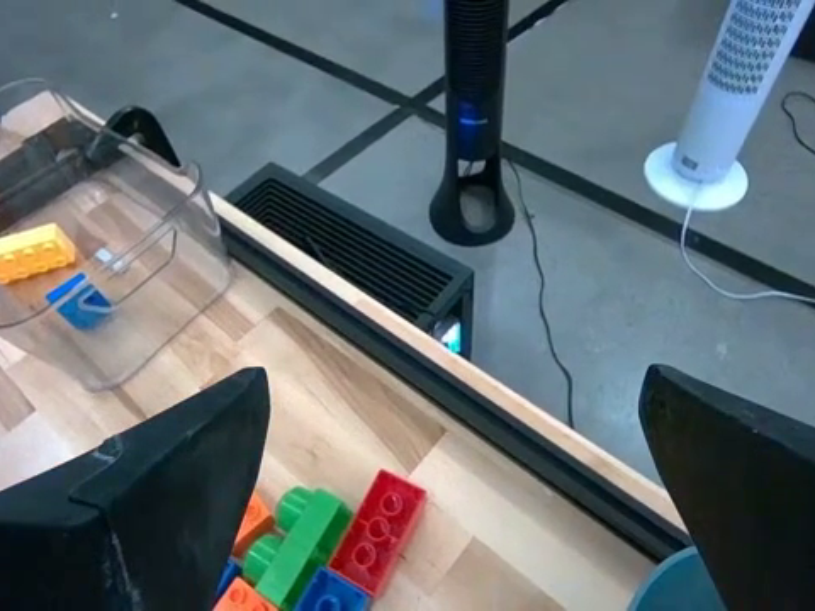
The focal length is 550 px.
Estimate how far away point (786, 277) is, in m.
1.45
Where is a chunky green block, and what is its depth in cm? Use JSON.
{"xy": [284, 560], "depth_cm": 30.3}
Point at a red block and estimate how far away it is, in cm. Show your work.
Position in the image: (381, 526)
Opposite edges: (354, 519), (403, 546)
Span in the image = sqrt((403 - 354)**2 + (546 - 519)**2) = 56 px
Real span ~ 3.3 cm
Distance from the camera = focal length * real span / span in the image = 550 * 3.3 / 56 = 32.4 cm
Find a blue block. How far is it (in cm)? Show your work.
Position in the image: (87, 316)
Opposite edges: (64, 317), (96, 289)
Span in the image = sqrt((96 - 64)**2 + (317 - 289)**2) = 43 px
Real span ~ 2.5 cm
Distance from the camera = focal length * real span / span in the image = 550 * 2.5 / 43 = 32.0 cm
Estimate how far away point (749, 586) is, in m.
0.08
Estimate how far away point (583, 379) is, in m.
1.31
